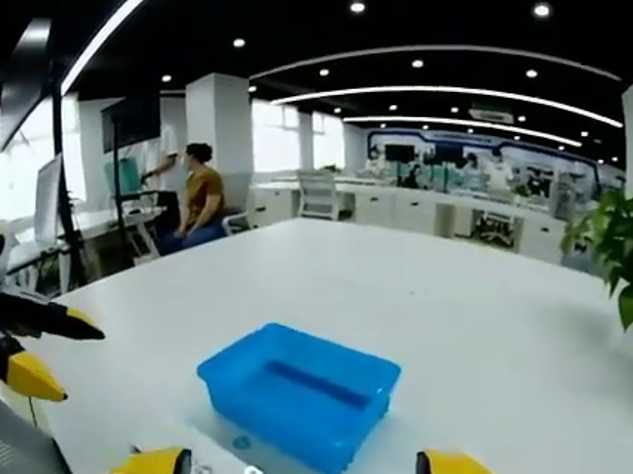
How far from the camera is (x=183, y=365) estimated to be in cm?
34.6

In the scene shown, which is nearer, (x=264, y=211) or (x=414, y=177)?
(x=264, y=211)

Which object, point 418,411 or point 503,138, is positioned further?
point 503,138

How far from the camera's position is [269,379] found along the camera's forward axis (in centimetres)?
32.2

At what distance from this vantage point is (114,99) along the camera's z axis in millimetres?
3483

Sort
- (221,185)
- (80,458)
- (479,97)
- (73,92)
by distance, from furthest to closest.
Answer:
(479,97) > (73,92) > (221,185) > (80,458)

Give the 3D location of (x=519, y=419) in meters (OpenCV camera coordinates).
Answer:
(0.226, 0.181, 0.243)

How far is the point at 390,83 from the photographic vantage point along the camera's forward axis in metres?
4.413

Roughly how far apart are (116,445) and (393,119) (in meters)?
6.141

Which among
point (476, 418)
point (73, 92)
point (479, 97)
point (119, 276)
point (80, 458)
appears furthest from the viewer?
point (479, 97)

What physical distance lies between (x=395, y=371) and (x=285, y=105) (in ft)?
19.059

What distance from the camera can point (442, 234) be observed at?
2.859 metres

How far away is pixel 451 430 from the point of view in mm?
244

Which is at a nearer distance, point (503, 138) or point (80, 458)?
point (80, 458)

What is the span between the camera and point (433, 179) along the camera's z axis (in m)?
4.952

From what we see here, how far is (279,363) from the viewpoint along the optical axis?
347 millimetres

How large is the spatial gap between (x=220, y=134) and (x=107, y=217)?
202.9 cm

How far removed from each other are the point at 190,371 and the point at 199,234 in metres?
1.833

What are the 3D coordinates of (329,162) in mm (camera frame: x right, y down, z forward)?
(250, -1386, 5663)

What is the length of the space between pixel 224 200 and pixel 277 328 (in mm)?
2188

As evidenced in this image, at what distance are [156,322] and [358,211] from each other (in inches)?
99.31

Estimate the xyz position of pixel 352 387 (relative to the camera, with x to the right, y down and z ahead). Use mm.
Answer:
(39, 155, 298)

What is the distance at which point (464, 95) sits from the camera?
455.1cm
